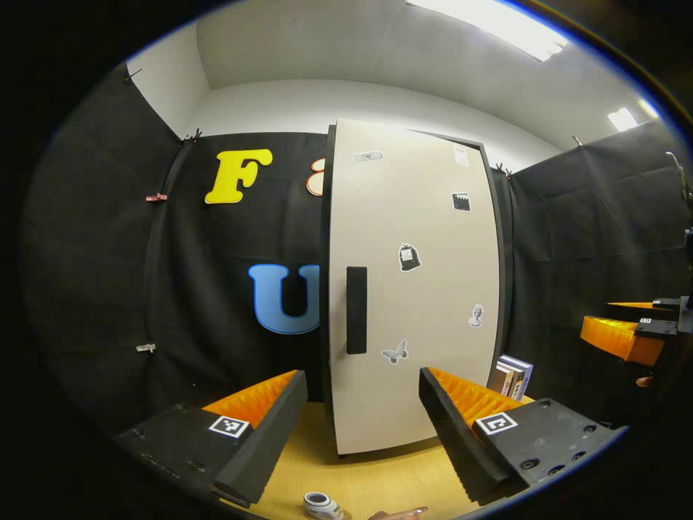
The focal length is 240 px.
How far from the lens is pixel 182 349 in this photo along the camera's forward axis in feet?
2.517

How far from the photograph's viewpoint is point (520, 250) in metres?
1.200

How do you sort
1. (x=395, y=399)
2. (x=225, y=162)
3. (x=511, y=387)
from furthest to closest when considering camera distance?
(x=225, y=162) → (x=511, y=387) → (x=395, y=399)

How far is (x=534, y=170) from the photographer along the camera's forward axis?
1055mm

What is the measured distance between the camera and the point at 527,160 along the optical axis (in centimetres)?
139.3

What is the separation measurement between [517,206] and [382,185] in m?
1.404

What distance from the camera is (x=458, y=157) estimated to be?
1.465ft

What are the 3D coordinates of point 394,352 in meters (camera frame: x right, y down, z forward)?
(0.090, 0.201, 0.401)

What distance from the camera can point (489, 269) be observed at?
419 millimetres

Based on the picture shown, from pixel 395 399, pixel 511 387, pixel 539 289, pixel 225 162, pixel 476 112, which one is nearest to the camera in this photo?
pixel 395 399

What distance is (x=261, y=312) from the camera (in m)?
0.844

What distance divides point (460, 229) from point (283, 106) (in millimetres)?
1306

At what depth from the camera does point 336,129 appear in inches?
18.04

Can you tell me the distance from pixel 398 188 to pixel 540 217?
1277 mm

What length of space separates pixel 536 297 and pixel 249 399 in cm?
152.7

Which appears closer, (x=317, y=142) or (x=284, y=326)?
(x=284, y=326)

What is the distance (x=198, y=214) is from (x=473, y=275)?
1.049 meters

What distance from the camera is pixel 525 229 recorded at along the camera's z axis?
3.846 ft

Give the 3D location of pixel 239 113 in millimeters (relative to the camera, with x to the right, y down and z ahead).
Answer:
(-648, -977, 998)

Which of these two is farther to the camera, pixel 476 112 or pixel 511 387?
pixel 476 112

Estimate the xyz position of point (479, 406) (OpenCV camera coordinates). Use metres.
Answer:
(0.065, 0.083, 0.078)

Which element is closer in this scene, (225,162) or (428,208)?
(428,208)

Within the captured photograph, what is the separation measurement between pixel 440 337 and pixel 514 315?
3.933ft
